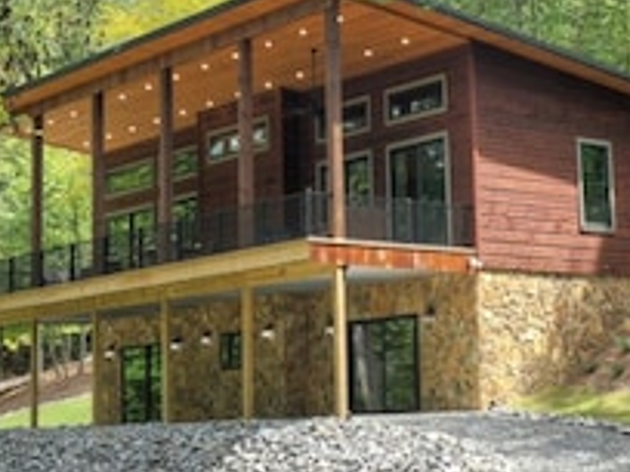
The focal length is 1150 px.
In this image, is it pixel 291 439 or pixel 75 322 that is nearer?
pixel 291 439

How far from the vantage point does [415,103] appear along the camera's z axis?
58.6ft

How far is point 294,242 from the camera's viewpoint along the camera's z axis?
47.5 ft

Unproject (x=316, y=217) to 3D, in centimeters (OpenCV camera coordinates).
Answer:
(3, -25, 1517)

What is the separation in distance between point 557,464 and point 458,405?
491 cm

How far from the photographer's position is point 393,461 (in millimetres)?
11642

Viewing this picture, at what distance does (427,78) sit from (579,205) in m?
3.05

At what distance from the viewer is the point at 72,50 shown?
11.5 meters

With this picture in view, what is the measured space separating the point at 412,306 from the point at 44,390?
1563 centimetres

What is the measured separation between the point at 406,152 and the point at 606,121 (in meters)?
3.33

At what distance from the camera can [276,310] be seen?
19000 mm

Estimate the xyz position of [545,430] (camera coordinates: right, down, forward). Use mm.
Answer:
(2593, 2182, 12941)

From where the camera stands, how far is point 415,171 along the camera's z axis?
17778 mm

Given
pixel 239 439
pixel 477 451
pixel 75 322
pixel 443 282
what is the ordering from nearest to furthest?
1. pixel 477 451
2. pixel 239 439
3. pixel 443 282
4. pixel 75 322

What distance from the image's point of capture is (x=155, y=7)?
3403 centimetres

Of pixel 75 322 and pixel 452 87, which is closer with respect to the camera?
pixel 452 87

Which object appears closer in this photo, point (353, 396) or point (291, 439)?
point (291, 439)

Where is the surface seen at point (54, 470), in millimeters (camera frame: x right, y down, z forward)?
(-3362, 3023, 15006)

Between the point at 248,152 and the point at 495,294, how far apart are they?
4.05 metres

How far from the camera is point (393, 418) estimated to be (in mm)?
14594

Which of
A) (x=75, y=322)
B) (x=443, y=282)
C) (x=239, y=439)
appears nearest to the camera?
(x=239, y=439)

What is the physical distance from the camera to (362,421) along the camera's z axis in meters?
13.8

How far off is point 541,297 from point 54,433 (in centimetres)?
731
